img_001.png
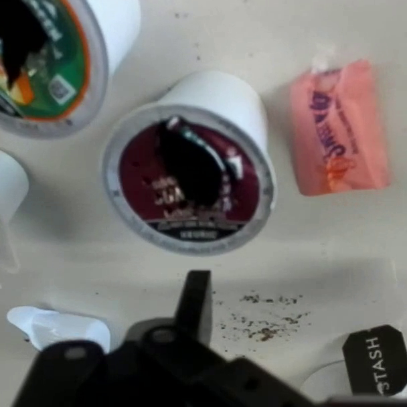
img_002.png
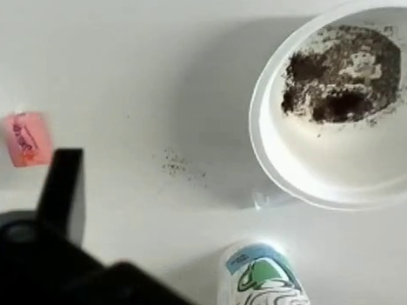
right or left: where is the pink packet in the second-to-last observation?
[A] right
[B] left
A
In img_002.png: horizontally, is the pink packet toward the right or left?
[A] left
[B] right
A
